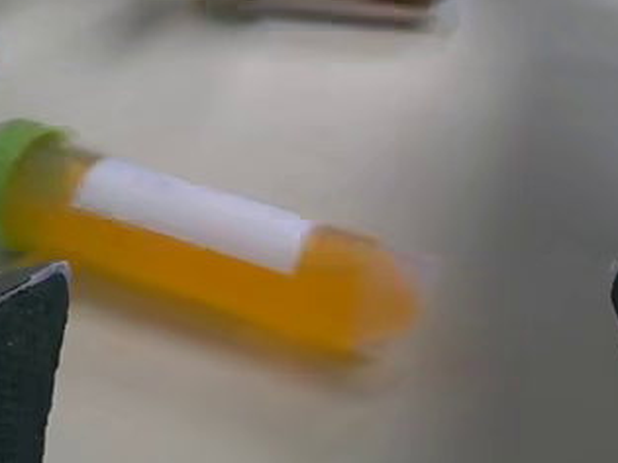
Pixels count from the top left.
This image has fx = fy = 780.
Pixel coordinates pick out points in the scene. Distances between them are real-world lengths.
How far are pixel (295, 132) and pixel (405, 175) from each other? Use a full sentence.
Answer:
The direct distance between pixel (295, 132) and pixel (405, 175) works out to 1.6 inches.
What's the camera depth reading for pixel (487, 161)? Use a full sentence.
Answer:
The depth of pixel (487, 161) is 9.8 inches.
What is the true 3D distance from pixel (328, 212) to pixel (487, 161)? Use a full sentence.
Answer:
The estimated distance from pixel (487, 161) to pixel (328, 212) is 2.3 inches.
What's the range from the camera to pixel (405, 175)? Use a full sentence.
Answer:
Pixel (405, 175) appears at a camera distance of 9.4 inches.
